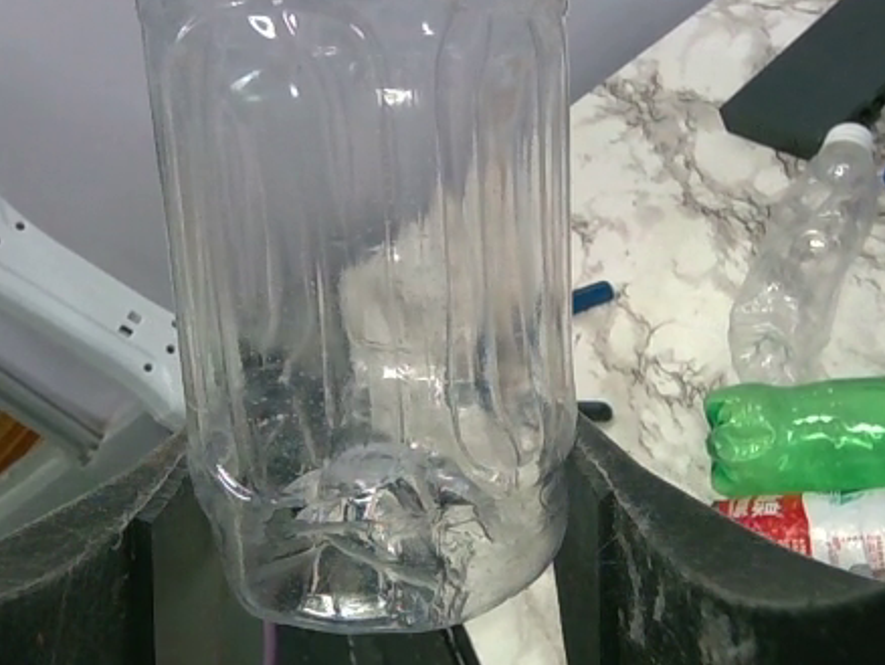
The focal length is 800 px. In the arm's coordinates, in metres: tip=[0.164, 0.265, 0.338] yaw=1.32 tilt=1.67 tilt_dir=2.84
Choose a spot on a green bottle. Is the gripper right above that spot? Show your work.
Green bottle: at (871, 433)
Going straight down, the gripper lands: below the picture
Error right in the picture ≈ 0.101 m
Error up in the picture ≈ 0.142 m
Picture right, in the arm's axes = (cos(yaw), sin(yaw)) = (cos(1.32), sin(1.32)) = (0.248, 0.969)
Picture up, in the arm's axes = (-sin(yaw), cos(yaw)) = (-0.969, 0.248)
Move = error right × picture right + error up × picture up = 0.101 × (0.248, 0.969) + 0.142 × (-0.969, 0.248) = (-0.113, 0.133) m
New position = tip + move = (0.164, 0.265) + (-0.113, 0.133) = (0.051, 0.398) m
Distance to move = √((-0.113)² + 0.133²) = 0.175 m
Lined up (within 0.02 m)? 0.175 ≥ 0.02, so no
